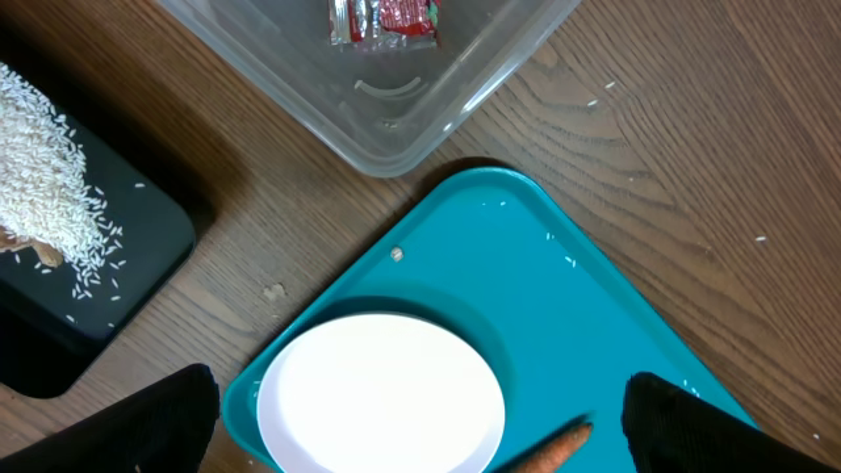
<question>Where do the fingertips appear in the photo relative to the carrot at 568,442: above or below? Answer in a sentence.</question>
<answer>The fingertips appear above the carrot at 568,442 in the photo.</answer>
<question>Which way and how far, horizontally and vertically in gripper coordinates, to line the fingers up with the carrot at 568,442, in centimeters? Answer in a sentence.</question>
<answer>To line the gripper up with the carrot at 568,442 in its own frame, it should move 12.0 centimeters to the right and 22.8 centimeters down.</answer>
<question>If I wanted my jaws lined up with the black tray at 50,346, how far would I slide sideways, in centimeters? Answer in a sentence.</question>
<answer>Measured left/right from the fingertips, the black tray at 50,346 sits 27.2 centimeters to the left.</answer>
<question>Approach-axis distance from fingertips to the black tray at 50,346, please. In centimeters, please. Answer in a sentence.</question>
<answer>In the gripper's forward direction, the gap from the tips to the black tray at 50,346 measures 17.2 centimeters.</answer>
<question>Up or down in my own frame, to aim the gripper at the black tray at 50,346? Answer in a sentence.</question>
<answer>In the end effector's frame, pointing straight at the black tray at 50,346 requires the gripper to move down.</answer>
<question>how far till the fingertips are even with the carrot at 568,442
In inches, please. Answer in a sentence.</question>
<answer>Measured along the approach axis, the fingertips are short of the carrot at 568,442 by 6.5 inches.</answer>
